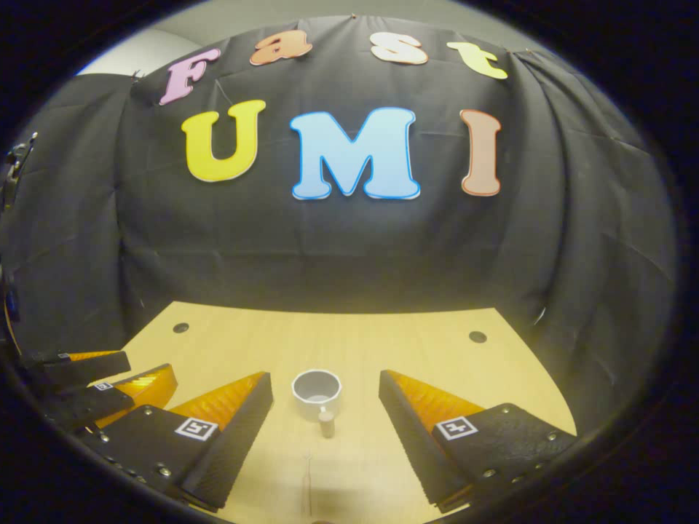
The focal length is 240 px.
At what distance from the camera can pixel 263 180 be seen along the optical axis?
628 millimetres

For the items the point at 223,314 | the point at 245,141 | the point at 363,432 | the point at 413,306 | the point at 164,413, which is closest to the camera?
the point at 164,413

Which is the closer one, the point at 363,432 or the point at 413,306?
the point at 363,432

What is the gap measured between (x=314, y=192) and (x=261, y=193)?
16.4 cm

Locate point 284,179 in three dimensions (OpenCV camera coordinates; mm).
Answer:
(-187, -277, 629)

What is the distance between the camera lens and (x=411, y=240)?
0.665 meters

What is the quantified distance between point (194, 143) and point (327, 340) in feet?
2.648

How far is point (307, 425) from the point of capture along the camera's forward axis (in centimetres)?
31.6

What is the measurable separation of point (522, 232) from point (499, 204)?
14.7cm

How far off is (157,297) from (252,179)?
743 millimetres

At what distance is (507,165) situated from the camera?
1.830 feet

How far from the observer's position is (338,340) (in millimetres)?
567

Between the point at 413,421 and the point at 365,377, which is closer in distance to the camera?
the point at 413,421

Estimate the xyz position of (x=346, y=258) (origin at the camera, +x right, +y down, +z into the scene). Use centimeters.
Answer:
(-0.9, -1.1, 69.7)

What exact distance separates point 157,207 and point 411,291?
0.964 metres

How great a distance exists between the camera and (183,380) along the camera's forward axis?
0.369m

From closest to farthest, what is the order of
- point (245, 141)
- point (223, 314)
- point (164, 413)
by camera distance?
point (164, 413) → point (245, 141) → point (223, 314)

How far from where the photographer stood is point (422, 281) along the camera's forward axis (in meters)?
0.709

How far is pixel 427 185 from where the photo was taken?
23.96 inches

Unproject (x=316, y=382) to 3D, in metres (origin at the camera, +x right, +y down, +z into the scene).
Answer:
(-0.054, 0.240, 0.358)

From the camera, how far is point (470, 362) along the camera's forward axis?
45.4 centimetres

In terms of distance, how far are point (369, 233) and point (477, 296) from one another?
0.458m
